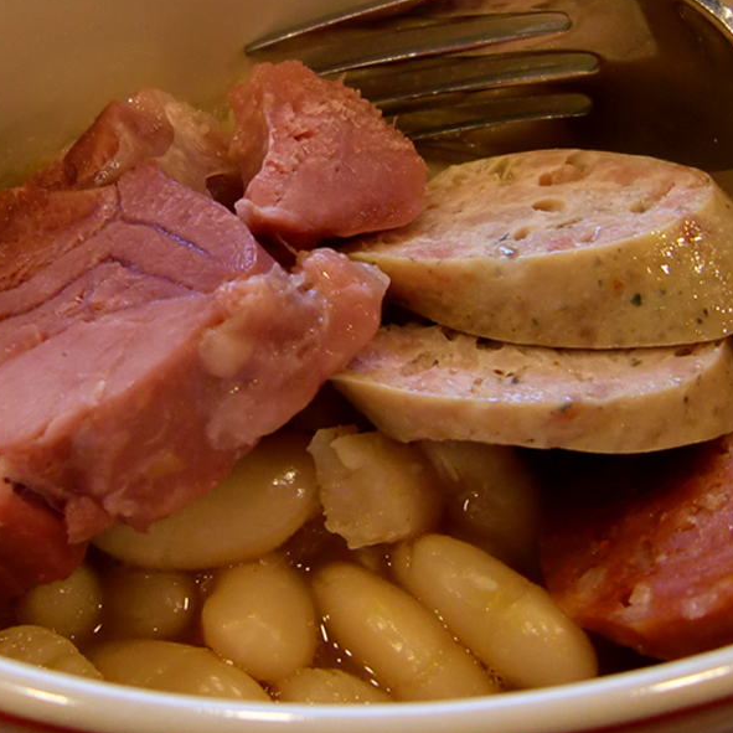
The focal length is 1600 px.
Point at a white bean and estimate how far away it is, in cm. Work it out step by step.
Position in the image: (230, 514)
Endpoints: (125, 561), (313, 473)
Apparent size = sqrt((313 - 125)^2 + (561 - 473)^2) = 208 px
Physical size ≈ 2.0 cm
Distance = focal length * physical size / apparent size = 1600 * 2.0 / 208 = 15.4 cm
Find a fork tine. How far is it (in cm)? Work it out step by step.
Position in the image: (407, 41)
Endpoints: (248, 53), (566, 21)
Apparent size = sqrt((566 - 248)^2 + (53 - 21)^2) = 320 px
Physical size ≈ 3.7 cm
Distance = focal length * physical size / apparent size = 1600 * 3.7 / 320 = 18.5 cm
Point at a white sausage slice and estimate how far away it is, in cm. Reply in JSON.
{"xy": [581, 252], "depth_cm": 15.6}
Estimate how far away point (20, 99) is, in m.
0.18
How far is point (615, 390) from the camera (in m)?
0.15
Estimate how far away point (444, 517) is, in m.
0.16
